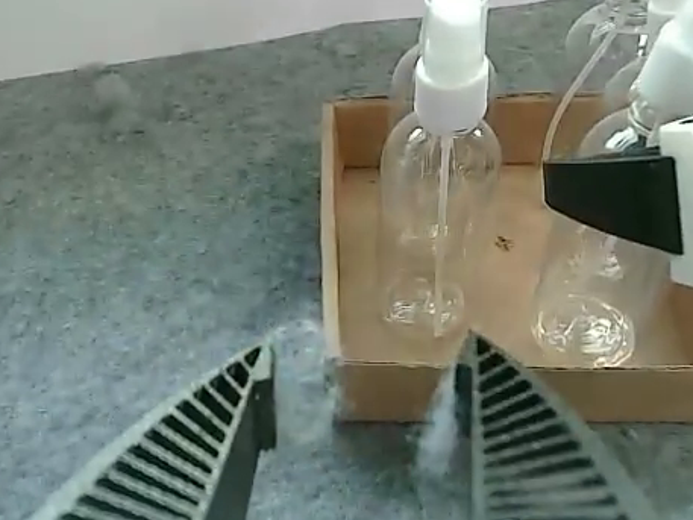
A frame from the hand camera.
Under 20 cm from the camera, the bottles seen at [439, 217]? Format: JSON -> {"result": false}
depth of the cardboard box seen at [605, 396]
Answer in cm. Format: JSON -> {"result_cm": 24.9}
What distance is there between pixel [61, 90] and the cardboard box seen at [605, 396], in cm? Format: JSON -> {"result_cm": 34.6}
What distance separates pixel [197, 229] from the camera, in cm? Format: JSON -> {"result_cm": 33.3}
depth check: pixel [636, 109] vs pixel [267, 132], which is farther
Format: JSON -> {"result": "pixel [267, 132]"}
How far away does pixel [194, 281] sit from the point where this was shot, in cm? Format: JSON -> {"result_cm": 31.0}
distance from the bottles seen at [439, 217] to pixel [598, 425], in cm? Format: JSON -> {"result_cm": 10.2}
